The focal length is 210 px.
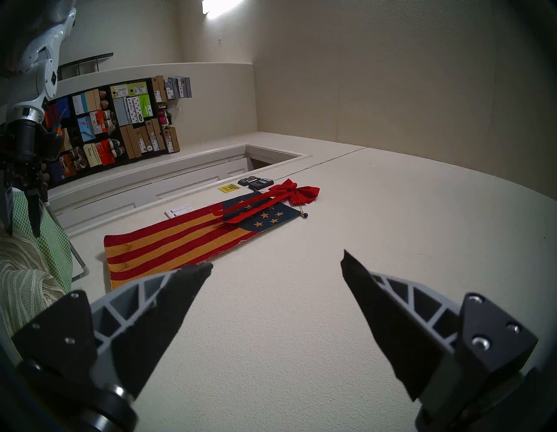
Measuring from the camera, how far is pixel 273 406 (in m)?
0.319

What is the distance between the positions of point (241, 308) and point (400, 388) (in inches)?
14.93

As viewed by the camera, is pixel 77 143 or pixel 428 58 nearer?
pixel 428 58

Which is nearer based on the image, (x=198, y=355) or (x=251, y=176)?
(x=198, y=355)

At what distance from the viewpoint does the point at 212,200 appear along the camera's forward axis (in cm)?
106.5

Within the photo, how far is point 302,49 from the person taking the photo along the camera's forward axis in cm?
201.7

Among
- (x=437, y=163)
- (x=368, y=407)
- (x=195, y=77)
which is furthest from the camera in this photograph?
(x=195, y=77)

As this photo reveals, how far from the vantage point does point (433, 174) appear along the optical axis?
127.0 centimetres

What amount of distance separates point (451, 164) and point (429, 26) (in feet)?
3.411

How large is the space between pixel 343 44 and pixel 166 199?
1958 millimetres

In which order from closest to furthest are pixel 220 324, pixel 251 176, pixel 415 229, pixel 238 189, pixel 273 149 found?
1. pixel 220 324
2. pixel 415 229
3. pixel 238 189
4. pixel 251 176
5. pixel 273 149

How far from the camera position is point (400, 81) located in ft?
4.887

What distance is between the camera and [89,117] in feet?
4.880

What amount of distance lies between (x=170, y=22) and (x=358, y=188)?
5.078 metres

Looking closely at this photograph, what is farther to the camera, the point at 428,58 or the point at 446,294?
the point at 428,58

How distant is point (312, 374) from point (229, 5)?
391.9cm

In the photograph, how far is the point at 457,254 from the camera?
612mm

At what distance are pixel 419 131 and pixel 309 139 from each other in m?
1.127

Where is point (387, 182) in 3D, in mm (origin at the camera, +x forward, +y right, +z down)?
(1172, 645, -165)

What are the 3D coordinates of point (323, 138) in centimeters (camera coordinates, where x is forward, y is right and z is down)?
(226.6, 52.6, -79.6)

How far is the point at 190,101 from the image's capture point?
7.315 feet

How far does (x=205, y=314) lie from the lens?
0.500 m

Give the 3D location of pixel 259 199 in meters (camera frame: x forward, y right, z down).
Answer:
(0.984, -0.073, -0.057)
